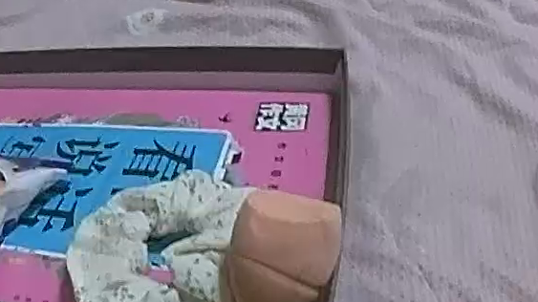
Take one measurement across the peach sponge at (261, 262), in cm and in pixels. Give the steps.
Actual size ≈ 4.0 cm
Edges: (223, 254), (333, 278)
Size in the image = √((333 - 223)² + (278 - 254)²) = 113 px
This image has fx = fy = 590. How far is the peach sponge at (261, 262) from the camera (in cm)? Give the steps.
Distance = focal length · actual size / size in the image = 590 · 4.0 / 113 = 20.9 cm
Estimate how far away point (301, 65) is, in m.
0.37
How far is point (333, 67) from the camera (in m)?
0.37
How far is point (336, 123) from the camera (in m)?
0.34
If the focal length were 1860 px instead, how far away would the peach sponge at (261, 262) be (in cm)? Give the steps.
Distance = focal length · actual size / size in the image = 1860 · 4.0 / 113 = 65.8 cm
